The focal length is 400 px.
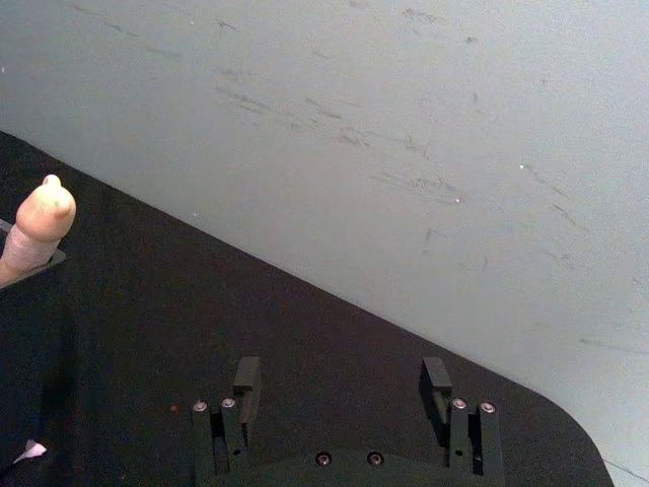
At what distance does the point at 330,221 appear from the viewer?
0.431 metres

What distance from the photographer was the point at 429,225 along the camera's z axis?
40.3cm

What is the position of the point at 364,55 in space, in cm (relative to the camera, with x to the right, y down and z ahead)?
(3.9, -17.2, 36.3)

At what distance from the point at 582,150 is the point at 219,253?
1.192ft

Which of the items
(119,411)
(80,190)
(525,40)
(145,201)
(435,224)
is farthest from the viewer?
(145,201)

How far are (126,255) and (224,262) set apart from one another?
9.6 centimetres

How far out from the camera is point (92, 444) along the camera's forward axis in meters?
0.253

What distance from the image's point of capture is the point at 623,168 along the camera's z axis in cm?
33.8

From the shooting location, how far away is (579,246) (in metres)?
0.370

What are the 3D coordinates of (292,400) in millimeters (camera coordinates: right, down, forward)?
(-24, 128, 326)

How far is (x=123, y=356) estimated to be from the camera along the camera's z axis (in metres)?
0.304

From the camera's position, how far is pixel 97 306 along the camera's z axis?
327mm

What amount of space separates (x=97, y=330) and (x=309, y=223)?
8.87 inches

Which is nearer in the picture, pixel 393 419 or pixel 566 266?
pixel 393 419

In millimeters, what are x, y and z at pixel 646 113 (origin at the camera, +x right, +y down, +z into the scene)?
(262, -105, 319)

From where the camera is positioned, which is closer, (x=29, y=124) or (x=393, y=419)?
(x=393, y=419)

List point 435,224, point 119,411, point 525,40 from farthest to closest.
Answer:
point 435,224 → point 525,40 → point 119,411

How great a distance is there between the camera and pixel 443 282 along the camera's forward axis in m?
0.420

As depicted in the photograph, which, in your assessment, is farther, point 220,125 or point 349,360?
point 220,125

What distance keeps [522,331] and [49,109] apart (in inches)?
23.75

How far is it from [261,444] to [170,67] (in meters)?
0.376

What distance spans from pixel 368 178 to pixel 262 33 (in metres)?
0.173

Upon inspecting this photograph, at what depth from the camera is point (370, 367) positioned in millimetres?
378
